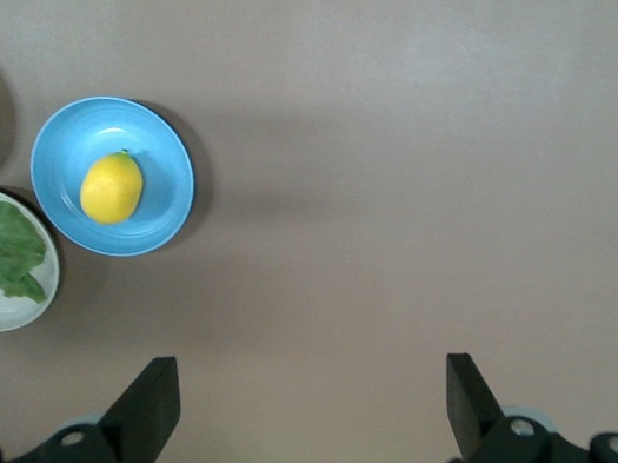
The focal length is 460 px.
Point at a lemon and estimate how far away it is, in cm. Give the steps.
Location: (112, 186)
Endpoints: (86, 215), (137, 164)
Size in the image = sqrt((137 - 86)**2 + (215 - 164)**2) = 72 px
Actual size ~ 8.2 cm
Distance = focal length * actual size / size in the image = 460 * 8.2 / 72 = 52.4 cm
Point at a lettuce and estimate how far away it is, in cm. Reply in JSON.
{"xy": [7, 245], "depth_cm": 58.6}
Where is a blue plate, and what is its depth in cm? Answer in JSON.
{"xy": [158, 165], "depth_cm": 56.8}
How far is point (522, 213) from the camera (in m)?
0.58
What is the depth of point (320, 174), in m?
0.58
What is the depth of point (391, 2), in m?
0.53
